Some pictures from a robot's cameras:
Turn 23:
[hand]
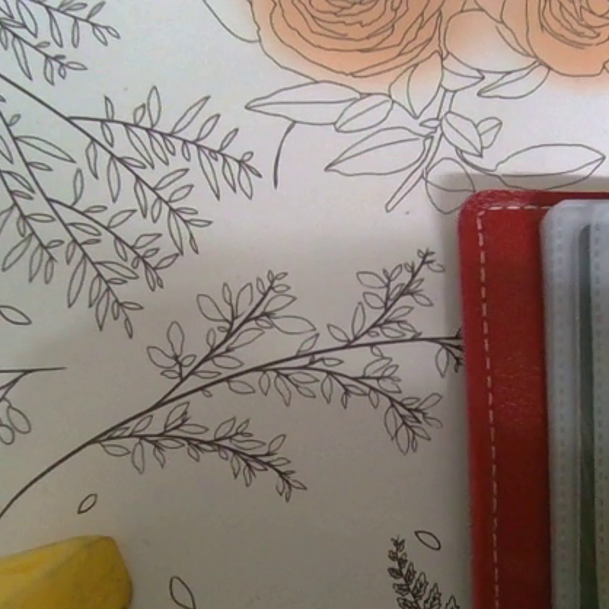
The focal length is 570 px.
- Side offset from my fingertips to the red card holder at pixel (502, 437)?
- right 1.7 cm
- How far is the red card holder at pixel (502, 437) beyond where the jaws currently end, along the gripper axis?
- 1.2 cm
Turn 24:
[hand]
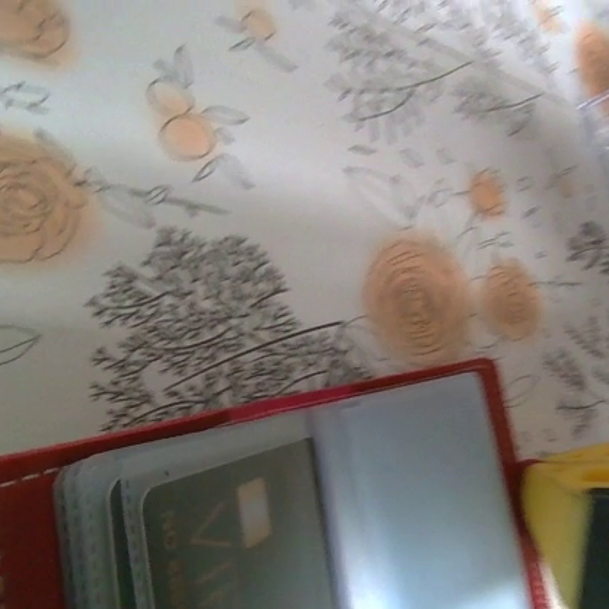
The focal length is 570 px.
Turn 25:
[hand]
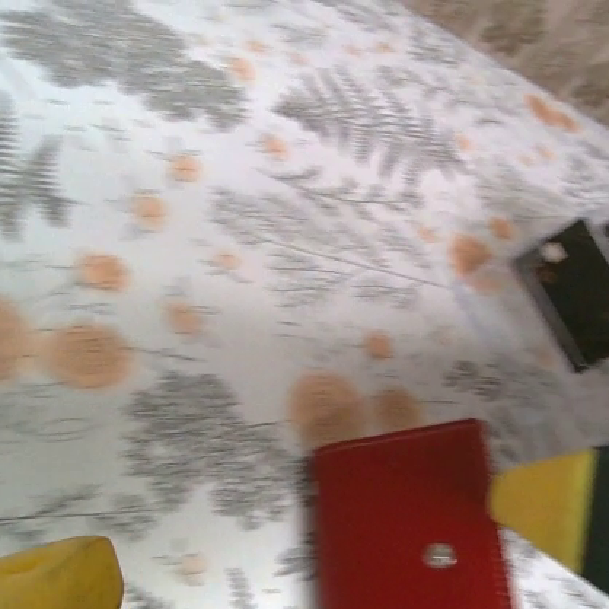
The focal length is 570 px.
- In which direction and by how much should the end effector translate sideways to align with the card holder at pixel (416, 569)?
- right 0.8 cm
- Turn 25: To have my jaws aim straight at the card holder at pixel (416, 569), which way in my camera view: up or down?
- down
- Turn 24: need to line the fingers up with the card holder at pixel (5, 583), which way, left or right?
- left
